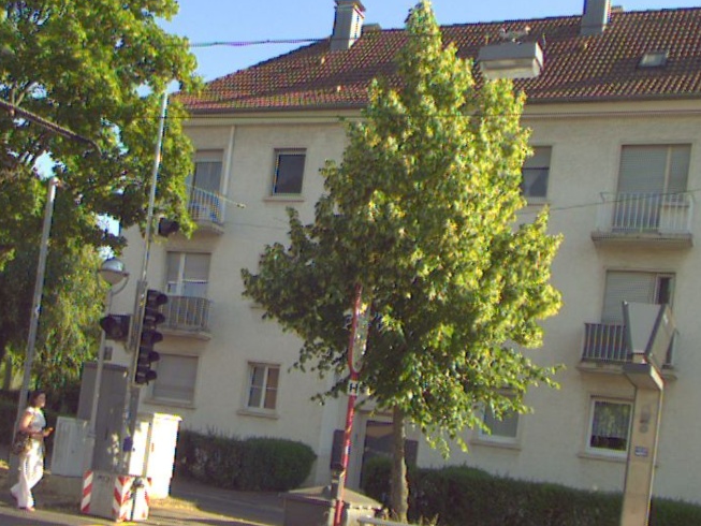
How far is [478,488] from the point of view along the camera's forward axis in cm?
2229

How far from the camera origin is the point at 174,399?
30.0m

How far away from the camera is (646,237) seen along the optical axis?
25.6 meters

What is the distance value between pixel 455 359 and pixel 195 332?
15300 mm

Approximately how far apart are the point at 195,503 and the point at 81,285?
23867mm

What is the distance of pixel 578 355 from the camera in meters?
26.4

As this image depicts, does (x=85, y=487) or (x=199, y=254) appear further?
(x=199, y=254)

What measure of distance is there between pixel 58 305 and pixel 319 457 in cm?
1768

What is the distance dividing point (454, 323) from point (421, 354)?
2.00 ft

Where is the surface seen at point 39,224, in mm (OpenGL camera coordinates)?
(-5868, 741, -19567)

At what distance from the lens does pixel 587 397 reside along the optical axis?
85.8 feet

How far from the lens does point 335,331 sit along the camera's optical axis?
15.3 m

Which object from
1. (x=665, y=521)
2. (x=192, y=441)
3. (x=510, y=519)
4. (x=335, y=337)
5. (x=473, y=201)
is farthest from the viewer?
(x=192, y=441)

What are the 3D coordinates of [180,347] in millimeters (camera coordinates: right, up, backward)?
(-4863, -2284, -30037)

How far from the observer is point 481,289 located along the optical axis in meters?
15.9

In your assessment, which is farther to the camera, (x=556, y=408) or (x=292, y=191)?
(x=292, y=191)

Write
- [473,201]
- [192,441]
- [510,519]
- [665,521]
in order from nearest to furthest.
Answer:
1. [473,201]
2. [665,521]
3. [510,519]
4. [192,441]

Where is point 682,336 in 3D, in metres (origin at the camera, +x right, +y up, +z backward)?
(7.37, -1.70, -25.74)

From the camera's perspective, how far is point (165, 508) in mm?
17323

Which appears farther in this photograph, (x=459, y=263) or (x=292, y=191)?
(x=292, y=191)

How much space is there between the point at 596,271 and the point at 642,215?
1572 mm

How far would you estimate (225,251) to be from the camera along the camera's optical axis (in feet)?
98.8

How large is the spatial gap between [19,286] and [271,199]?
12.6 metres
